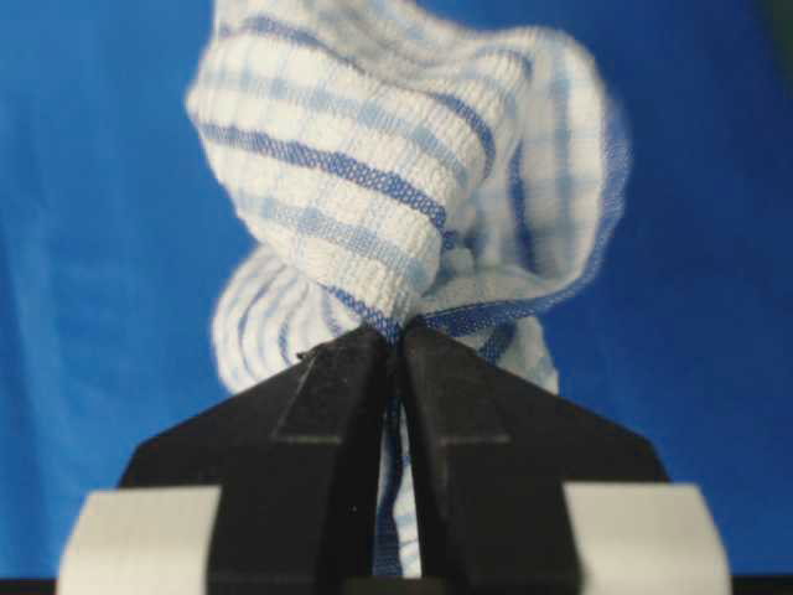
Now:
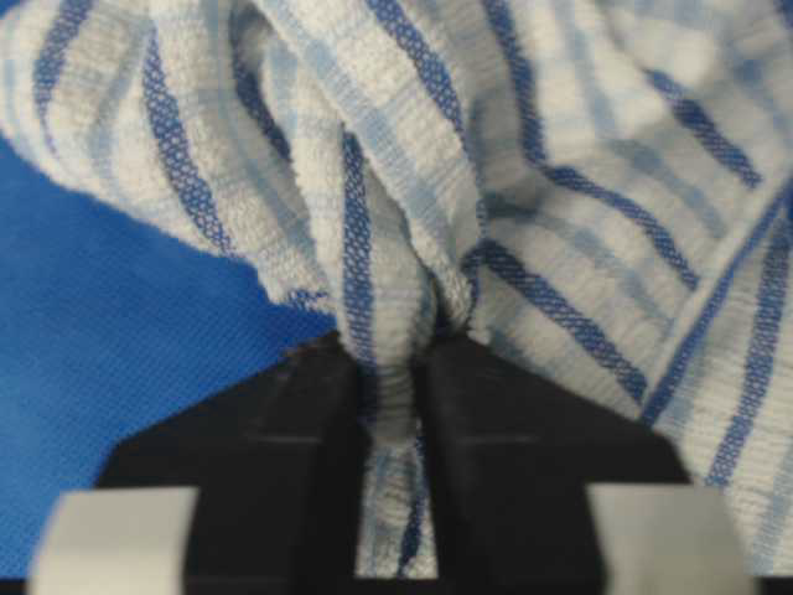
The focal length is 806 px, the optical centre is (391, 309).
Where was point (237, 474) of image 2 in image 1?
on the gripper
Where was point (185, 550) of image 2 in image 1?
on the gripper
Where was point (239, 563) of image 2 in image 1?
on the gripper
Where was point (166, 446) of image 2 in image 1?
on the gripper
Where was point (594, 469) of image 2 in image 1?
on the gripper
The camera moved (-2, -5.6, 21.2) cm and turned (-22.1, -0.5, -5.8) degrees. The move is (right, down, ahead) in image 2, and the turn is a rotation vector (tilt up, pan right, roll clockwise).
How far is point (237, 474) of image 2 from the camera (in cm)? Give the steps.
Match in image 1: it moves with the camera, so can't triangulate
Depth by eye ≈ 8.2 cm
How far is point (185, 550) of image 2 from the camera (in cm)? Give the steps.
Match in image 1: it moves with the camera, so can't triangulate
Depth by eye ≈ 7.7 cm
